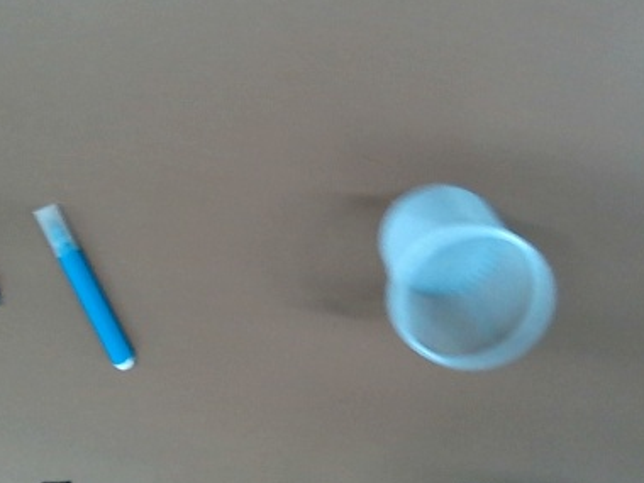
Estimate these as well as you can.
Find a light blue cup. Give the pixel, then the depth in inches.
Answer: (466, 280), 18.2 inches
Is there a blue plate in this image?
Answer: nope
Where in the image can you see the blue marker?
Answer: (83, 287)
